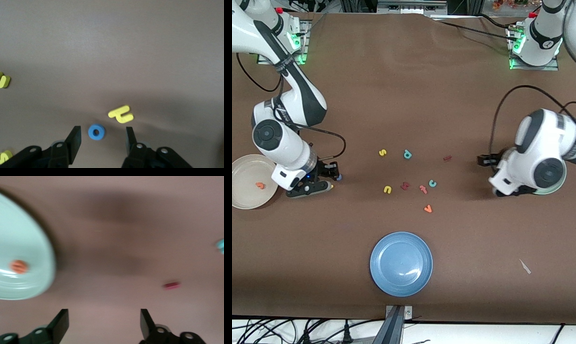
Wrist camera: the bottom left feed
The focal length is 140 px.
Edge to edge, the orange letter at <18, 266> spans 31 mm.
The orange letter at <18, 266> sits 234 mm from the camera.
The camera sees the green plate at <21, 235> at a depth of 205 mm.
